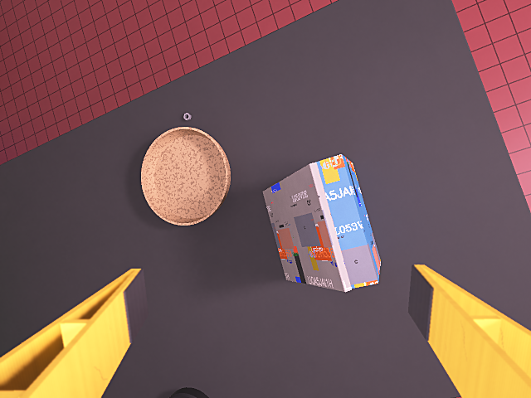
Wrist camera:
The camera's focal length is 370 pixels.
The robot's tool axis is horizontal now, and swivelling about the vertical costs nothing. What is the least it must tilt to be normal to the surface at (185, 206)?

90°

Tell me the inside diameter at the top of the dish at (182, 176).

5.3 inches

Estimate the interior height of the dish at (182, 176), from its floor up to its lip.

0.9 inches

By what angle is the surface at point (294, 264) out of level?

55°

